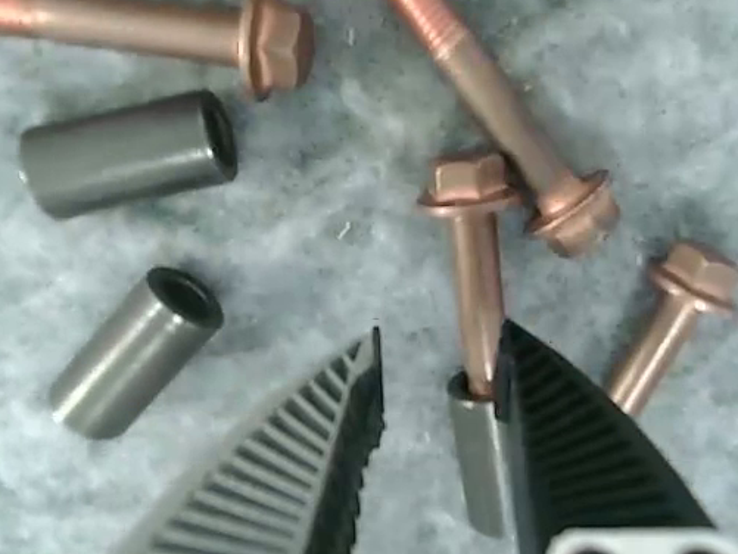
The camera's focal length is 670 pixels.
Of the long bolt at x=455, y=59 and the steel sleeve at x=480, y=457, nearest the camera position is the long bolt.
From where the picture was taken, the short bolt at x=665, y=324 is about 13.7 centimetres away.
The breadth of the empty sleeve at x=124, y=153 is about 1.6 centimetres.
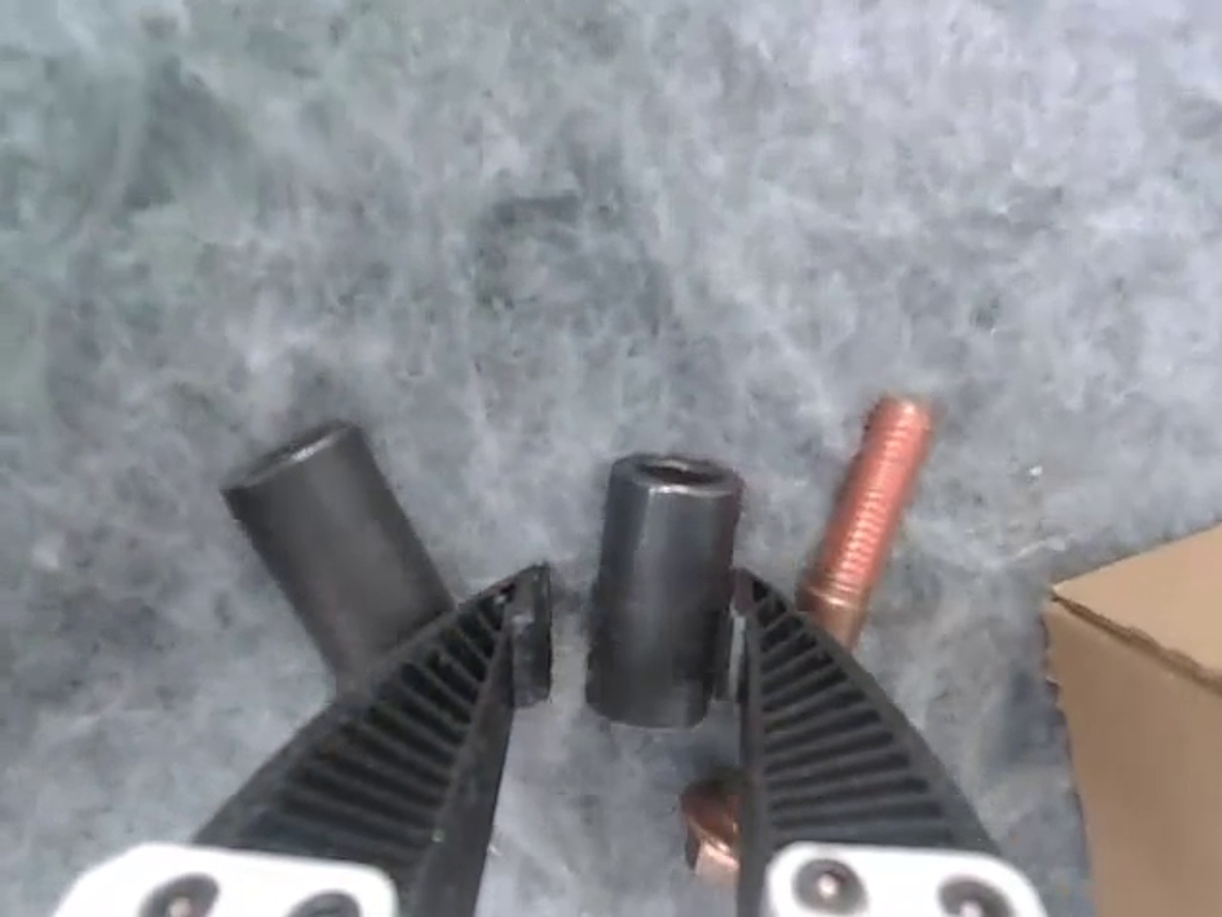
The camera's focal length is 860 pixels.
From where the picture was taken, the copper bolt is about 12.8 centimetres away.
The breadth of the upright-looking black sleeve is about 2.0 centimetres.
